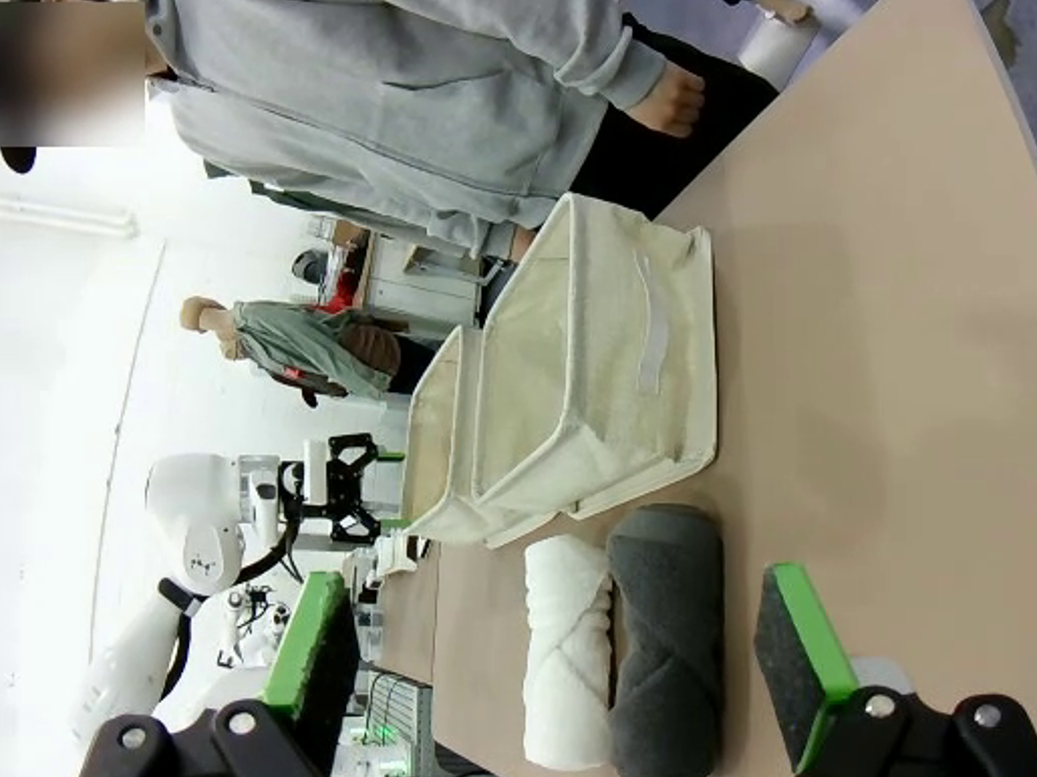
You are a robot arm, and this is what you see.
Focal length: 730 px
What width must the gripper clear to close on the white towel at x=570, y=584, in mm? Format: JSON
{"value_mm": 73}

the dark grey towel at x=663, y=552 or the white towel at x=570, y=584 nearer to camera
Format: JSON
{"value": "dark grey towel"}

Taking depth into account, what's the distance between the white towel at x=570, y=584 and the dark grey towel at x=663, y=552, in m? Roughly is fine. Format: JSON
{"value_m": 0.16}

